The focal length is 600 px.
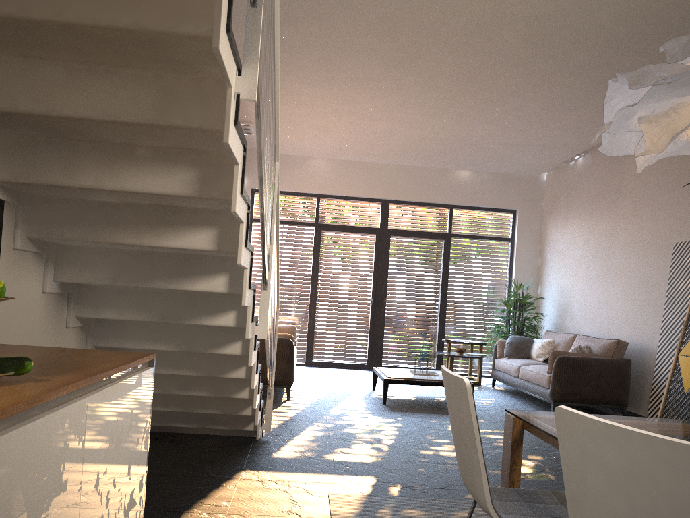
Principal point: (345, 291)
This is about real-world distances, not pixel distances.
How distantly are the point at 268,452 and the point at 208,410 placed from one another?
54 cm

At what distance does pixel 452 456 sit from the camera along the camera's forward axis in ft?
15.1

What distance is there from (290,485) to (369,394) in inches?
153

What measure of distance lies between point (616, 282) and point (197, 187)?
6824 mm

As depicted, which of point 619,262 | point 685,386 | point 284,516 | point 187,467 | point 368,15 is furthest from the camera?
point 619,262

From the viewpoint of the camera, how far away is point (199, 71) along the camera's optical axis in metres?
1.84

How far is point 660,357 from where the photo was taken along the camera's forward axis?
21.0ft

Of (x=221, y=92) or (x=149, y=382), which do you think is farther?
(x=149, y=382)

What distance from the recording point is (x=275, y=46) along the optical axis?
2696 mm

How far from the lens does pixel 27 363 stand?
1.40m

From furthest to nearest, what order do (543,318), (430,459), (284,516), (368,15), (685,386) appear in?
(543,318) > (685,386) > (368,15) > (430,459) > (284,516)

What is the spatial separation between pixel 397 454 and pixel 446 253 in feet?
20.1

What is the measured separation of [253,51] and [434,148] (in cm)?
701

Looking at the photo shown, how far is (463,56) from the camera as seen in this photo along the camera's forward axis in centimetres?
542

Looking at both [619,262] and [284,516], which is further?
[619,262]

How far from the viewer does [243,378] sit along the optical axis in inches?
143

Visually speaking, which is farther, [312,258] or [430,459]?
[312,258]

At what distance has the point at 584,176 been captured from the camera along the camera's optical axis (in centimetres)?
878

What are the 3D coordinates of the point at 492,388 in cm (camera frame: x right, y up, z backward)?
(217, -143, -879)

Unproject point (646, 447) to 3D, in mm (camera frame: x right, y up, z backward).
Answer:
(596, -307, -1180)

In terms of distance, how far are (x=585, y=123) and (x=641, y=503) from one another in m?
6.69

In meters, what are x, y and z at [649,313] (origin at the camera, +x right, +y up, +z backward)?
(3.52, -0.25, -6.90)

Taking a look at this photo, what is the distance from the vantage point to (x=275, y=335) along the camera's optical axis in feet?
15.7
